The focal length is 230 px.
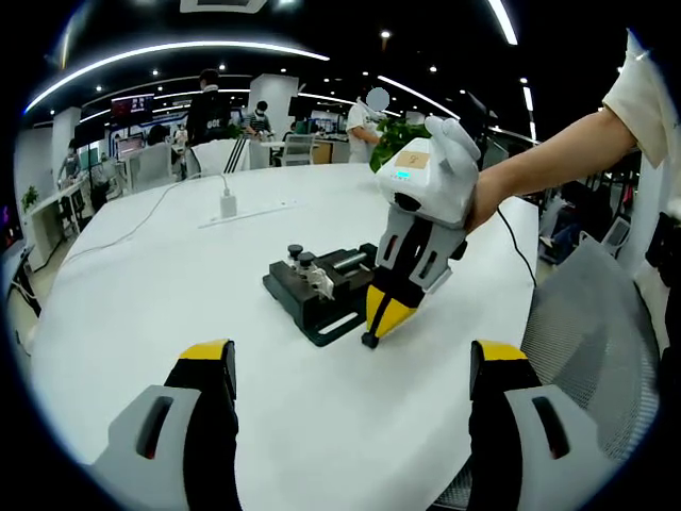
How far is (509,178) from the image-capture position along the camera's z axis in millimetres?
177

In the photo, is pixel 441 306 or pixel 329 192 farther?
pixel 329 192

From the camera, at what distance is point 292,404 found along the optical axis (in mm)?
152

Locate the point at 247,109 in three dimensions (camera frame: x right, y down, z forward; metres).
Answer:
(-2.675, -3.695, 4.726)

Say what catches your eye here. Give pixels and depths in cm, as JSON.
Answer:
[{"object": "vise", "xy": [320, 291], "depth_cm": 23.8}]

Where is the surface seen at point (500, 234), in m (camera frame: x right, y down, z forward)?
(0.462, -0.041, 0.570)

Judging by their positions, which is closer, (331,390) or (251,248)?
(331,390)

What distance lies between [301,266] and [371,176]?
971 mm

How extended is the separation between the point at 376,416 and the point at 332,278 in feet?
0.493

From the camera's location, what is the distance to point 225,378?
0.234ft

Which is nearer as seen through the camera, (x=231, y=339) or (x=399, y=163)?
(x=399, y=163)

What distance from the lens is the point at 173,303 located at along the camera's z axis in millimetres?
222

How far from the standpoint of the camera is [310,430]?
0.132 meters

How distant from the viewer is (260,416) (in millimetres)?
135

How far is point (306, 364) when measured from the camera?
0.625 ft

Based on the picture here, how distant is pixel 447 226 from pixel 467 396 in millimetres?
166

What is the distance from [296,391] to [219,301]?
0.501ft

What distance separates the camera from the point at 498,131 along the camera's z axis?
417.0cm
